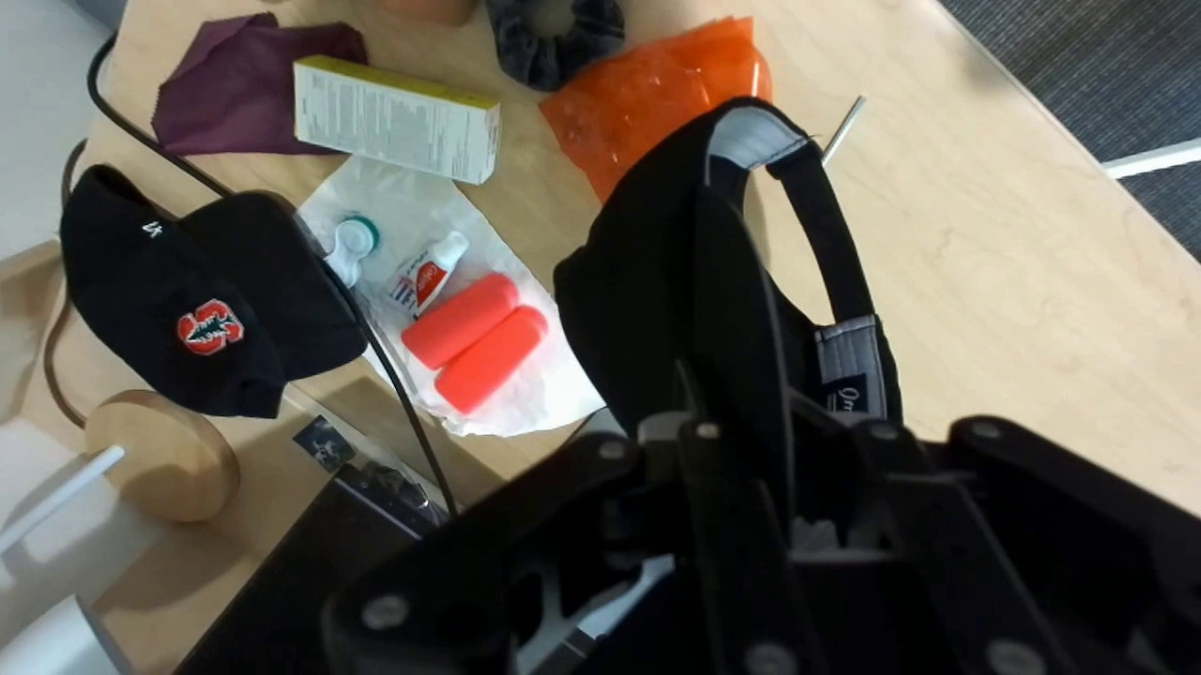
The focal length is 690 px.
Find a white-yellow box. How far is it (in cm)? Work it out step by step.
Pixel: (386, 115)
Edges: (295, 93), (498, 144)
Apparent size = sqrt((498 - 295)^2 + (144 - 93)^2) = 209 px
True size: about 13.6 cm
Distance from the camera = focal length * true size / apparent size = 690 * 13.6 / 209 = 44.9 cm
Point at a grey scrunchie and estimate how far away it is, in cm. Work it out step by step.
Pixel: (544, 62)
Edges: (496, 45), (620, 45)
Apparent size = 620 - 496 = 124 px
True size: about 7.7 cm
Distance from the camera = focal length * true size / apparent size = 690 * 7.7 / 124 = 42.8 cm
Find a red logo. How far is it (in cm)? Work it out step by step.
Pixel: (210, 326)
Edges: (198, 309), (221, 349)
Apparent size = sqrt((221 - 198)^2 + (349 - 309)^2) = 46 px
True size: about 3.5 cm
Distance from the camera = focal length * true size / apparent size = 690 * 3.5 / 46 = 52.5 cm
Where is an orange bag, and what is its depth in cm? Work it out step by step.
Pixel: (640, 92)
Edges: (565, 152), (752, 39)
Apparent size = sqrt((752 - 565)^2 + (152 - 39)^2) = 218 px
True size: about 13.9 cm
Distance from the camera = focal length * true size / apparent size = 690 * 13.9 / 218 = 44.0 cm
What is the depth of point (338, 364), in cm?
58.4
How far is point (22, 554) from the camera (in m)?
0.630
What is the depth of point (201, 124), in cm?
51.7
